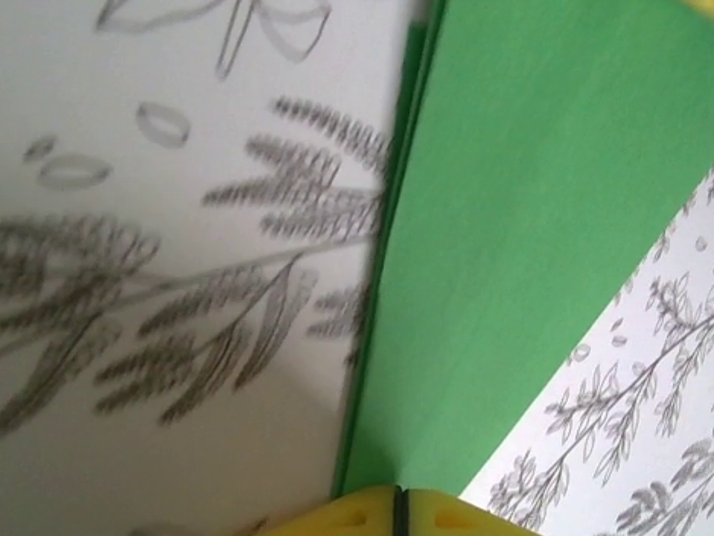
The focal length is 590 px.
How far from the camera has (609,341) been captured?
0.408 ft

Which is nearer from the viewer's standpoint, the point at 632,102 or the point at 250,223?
the point at 250,223

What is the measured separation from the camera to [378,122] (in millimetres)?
80

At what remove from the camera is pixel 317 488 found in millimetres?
84

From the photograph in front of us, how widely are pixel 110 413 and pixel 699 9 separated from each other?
120 millimetres

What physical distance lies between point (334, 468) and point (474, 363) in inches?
1.17

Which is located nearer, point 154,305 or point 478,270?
point 154,305

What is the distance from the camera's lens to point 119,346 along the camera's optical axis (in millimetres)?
65

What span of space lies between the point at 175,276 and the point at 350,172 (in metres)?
0.03

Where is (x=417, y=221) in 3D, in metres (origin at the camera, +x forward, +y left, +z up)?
(0.086, -0.009, 0.007)

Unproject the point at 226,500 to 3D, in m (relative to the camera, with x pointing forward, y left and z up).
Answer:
(0.076, 0.017, -0.030)

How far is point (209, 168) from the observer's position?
0.223 feet

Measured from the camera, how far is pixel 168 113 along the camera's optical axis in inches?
2.54

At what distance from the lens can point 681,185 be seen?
0.13 m

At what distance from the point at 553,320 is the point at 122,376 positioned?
0.252ft

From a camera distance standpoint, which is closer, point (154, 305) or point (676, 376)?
point (154, 305)

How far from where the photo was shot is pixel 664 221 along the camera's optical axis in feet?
0.42
